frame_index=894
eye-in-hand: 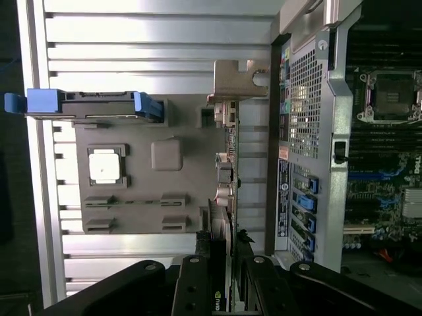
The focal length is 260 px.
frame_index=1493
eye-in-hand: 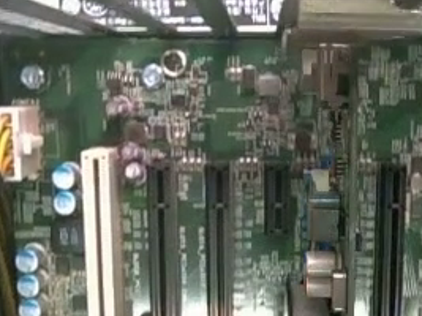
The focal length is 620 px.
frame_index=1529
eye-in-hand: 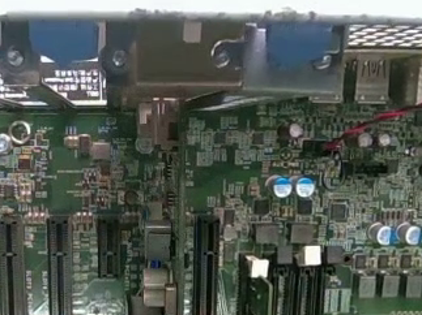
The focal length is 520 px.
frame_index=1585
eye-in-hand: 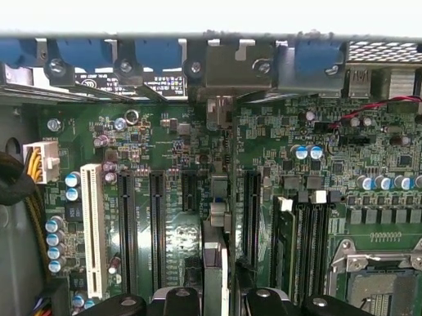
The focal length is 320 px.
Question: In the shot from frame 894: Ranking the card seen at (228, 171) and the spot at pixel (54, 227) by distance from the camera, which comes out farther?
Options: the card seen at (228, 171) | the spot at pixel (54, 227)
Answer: the spot at pixel (54, 227)

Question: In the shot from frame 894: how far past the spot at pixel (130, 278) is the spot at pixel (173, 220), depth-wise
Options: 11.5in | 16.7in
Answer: 11.5in

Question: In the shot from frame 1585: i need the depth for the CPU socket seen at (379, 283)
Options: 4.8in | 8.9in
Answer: 8.9in

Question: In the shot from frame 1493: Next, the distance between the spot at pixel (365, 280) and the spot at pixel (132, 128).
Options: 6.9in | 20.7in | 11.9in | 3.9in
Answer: 3.9in

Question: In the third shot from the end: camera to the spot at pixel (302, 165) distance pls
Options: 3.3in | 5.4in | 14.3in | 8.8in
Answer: 8.8in

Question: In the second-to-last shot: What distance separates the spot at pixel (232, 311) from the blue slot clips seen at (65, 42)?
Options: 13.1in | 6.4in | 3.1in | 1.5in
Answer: 6.4in

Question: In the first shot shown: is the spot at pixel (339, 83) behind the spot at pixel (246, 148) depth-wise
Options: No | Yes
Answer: No

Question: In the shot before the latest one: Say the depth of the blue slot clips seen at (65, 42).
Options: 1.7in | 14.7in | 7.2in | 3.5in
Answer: 3.5in

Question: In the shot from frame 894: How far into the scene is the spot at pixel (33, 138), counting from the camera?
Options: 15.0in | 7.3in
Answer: 15.0in

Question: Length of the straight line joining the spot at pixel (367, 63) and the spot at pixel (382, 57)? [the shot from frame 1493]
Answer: 0.2in.

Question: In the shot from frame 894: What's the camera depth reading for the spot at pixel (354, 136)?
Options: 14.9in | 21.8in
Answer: 14.9in

